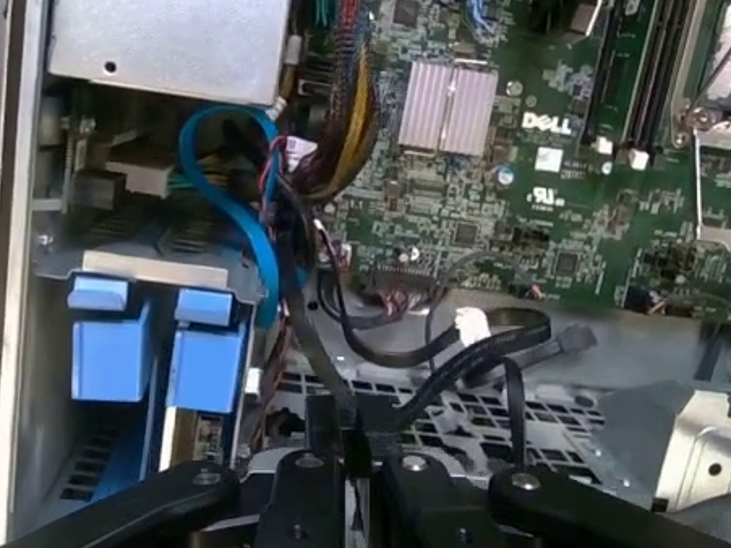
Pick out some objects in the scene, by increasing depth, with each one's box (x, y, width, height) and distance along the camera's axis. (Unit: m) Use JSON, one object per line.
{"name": "blue plastic drive bracket", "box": [68, 277, 84, 125], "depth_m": 0.199}
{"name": "silver heatsink", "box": [397, 62, 101, 94], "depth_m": 0.314}

